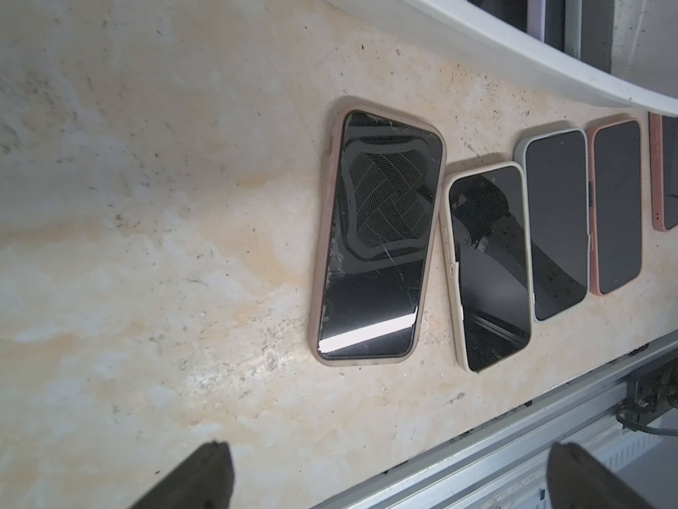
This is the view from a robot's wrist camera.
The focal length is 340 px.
To grasp the pink phone at pixel x=614, y=139, the jaws have to slide right.
Along the gripper's pointing direction, the pink phone at pixel x=614, y=139 lies ahead of the fingertips by 25.5 cm.
To bring the jaws onto the pink phone at pixel x=614, y=139 vertically in the wrist view, the gripper should travel 3.7 cm up.
